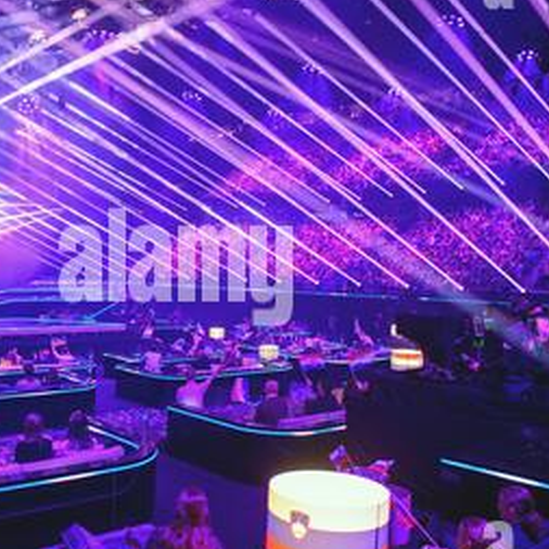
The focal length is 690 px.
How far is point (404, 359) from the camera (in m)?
7.238
